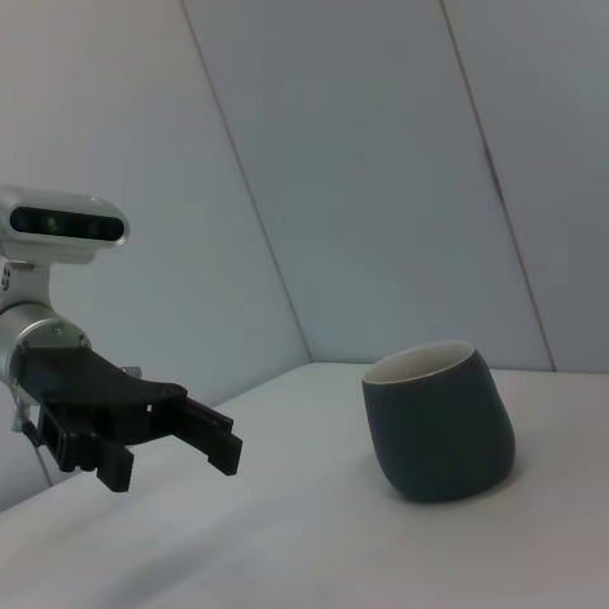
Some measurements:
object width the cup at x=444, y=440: 0.087 m
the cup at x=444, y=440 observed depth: 0.502 m
